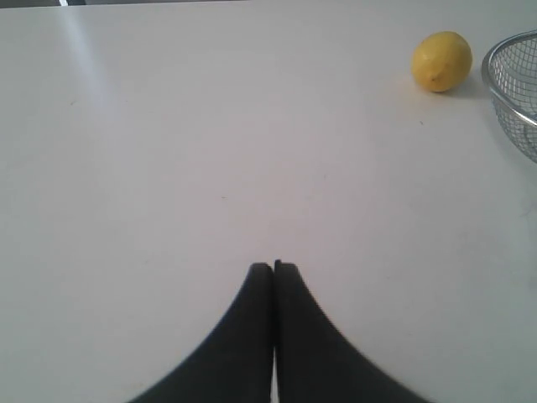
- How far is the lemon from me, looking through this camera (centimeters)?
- 37.0 cm.
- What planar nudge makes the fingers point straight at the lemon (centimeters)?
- Shift it 15.4 cm to the right and 4.3 cm up.
